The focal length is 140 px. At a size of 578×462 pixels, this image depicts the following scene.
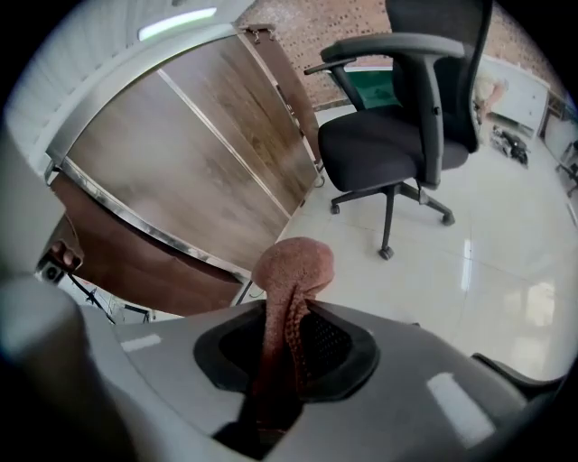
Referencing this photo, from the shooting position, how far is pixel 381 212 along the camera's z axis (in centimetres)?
68.7

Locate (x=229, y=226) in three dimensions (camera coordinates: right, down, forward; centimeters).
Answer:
(-23.7, -2.2, 50.5)

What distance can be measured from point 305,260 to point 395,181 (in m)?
0.39

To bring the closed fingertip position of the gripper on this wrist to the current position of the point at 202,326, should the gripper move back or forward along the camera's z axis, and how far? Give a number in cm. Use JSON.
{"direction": "back", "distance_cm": 5.4}

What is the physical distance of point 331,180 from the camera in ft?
1.39

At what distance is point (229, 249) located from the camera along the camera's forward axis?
1.734ft

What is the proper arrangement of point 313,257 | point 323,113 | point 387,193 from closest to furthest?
point 313,257 < point 387,193 < point 323,113

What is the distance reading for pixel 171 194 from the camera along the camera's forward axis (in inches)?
12.71

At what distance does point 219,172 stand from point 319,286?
1.584 ft

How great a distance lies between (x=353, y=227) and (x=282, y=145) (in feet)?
1.87

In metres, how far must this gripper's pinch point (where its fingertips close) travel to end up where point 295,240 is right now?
0.05

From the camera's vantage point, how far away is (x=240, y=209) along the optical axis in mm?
522

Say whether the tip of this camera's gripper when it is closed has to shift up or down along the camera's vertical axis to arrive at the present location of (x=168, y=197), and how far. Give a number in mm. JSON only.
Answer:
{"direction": "up", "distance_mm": 159}

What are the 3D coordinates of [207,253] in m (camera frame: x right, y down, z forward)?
(-0.310, 0.076, 0.459)

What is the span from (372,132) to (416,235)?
529 millimetres

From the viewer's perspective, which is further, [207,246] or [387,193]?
[387,193]

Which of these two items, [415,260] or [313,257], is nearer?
[313,257]

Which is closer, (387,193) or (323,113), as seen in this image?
(387,193)

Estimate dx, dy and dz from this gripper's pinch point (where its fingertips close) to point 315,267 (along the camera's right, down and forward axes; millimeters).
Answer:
(27, -25, 0)

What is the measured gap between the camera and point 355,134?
1.340 feet

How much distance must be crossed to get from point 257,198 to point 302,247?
505 millimetres

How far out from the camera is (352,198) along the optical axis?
71.8 centimetres

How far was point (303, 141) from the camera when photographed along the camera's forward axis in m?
0.66

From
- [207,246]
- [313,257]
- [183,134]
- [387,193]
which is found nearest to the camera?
[313,257]

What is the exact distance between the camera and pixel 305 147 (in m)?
0.69

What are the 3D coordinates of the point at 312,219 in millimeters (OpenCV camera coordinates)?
(147, -86, 891)

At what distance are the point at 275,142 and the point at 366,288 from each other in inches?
30.67
